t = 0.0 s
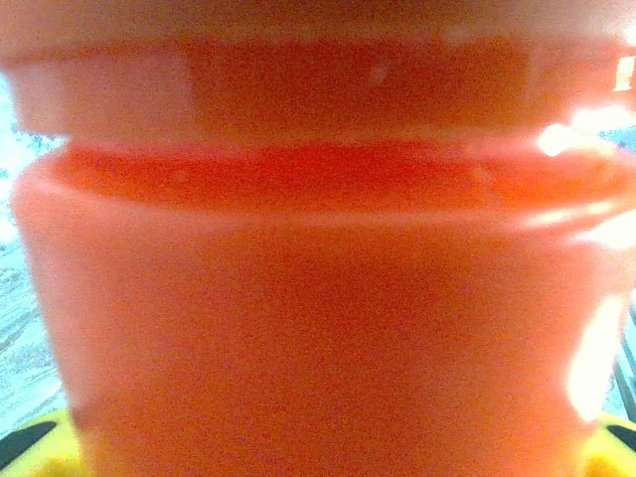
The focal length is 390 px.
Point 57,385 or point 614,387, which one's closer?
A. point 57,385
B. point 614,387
A.
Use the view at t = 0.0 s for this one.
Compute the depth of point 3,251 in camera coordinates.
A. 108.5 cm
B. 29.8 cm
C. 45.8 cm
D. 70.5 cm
C.
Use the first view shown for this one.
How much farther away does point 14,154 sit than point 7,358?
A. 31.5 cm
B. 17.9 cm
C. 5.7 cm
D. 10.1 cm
D.
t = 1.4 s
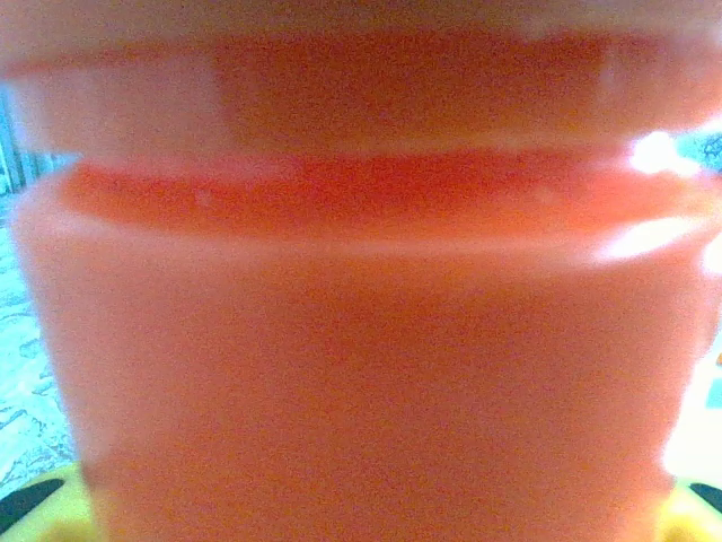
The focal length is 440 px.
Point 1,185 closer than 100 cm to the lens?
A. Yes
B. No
A.
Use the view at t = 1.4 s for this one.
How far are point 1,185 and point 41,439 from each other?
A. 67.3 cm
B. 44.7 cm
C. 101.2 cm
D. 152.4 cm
B.
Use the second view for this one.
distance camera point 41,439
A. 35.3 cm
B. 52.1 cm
A.
